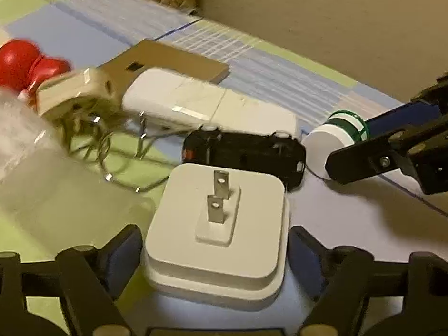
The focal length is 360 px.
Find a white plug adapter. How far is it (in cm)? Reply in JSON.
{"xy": [217, 234], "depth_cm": 14.1}
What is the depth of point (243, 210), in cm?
15.1
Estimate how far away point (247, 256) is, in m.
0.136
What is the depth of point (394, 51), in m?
0.688
